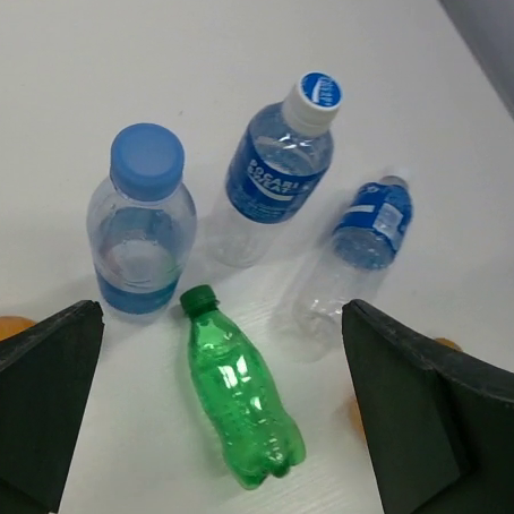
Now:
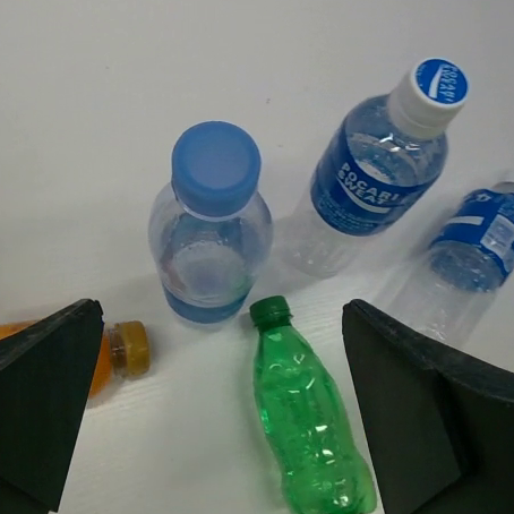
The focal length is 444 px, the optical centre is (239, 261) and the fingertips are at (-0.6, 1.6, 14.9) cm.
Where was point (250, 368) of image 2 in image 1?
[185, 354]
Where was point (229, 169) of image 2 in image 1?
[159, 159]
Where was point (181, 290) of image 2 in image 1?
[118, 275]
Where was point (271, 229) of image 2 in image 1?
[194, 223]
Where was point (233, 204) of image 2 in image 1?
[165, 189]
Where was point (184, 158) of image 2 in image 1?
[121, 151]
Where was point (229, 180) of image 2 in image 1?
[160, 168]
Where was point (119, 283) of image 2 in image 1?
[53, 287]
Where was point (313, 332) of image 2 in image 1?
[238, 316]
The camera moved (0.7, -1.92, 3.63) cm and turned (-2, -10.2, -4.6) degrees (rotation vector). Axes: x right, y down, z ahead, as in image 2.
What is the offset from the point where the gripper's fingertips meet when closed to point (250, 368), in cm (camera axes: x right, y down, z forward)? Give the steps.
Match in image 1: (185, 354)
Lens distortion: small
Without the rotation = (185, 354) rotated by (2, 10.2, 4.6) degrees = (258, 336)
Parallax in y = 336 − 368 = -32 px
Pixels from centre = 336 − 261 = 75 px
Depth = (focal length × move down − pixels from centre × move ahead) / parallax = (444 × (-1.92) − 75 × 3.63) / (-32) = (-852.48 − 272.25) / (-32) = -1124.73 / (-32) = 35.1 cm
Right of the camera = (x − centre x) × depth / focal length = (250 − 239) × 35.1 / 444 = 0.9 cm
Down from the camera = (y − centre y) × depth / focal length = (368 − 261) × 35.1 / 444 = 8.5 cm
From the fingertips = (right, down, depth) − fingertips = (0.9, 8.5, 35.1) − (-0.6, 1.6, 14.9) = (1.5, 6.9, 20.2) cm
Between the fingers? no
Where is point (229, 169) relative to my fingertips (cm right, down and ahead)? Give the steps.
Match in image 1: (159, 159)
Lens distortion: small
Without the rotation = (159, 159) rotated by (2, 10.2, 4.6) degrees = (247, 141)
Parallax in y = 141 − 169 = -28 px
Pixels from centre = 141 − 261 = -120 px
Depth = (focal length × move down − pixels from centre × move ahead) / parallax = (444 × (-1.92) − (-120) × 3.63) / (-28) = (-852.48 − (-435.6)) / (-28) = -416.88 / (-28) = 14.9 cm
Right of the camera = (x − centre x) × depth / focal length = (229 − 239) × 14.9 / 444 = -0.3 cm
Down from the camera = (y − centre y) × depth / focal length = (169 − 261) × 14.9 / 444 = -3.1 cm
From the fingertips = (right, down, depth) − fingertips = (-0.3, -3.1, 14.9) − (-0.6, 1.6, 14.9) = (0.3, -4.7, 0.0) cm
Between the fingers? no
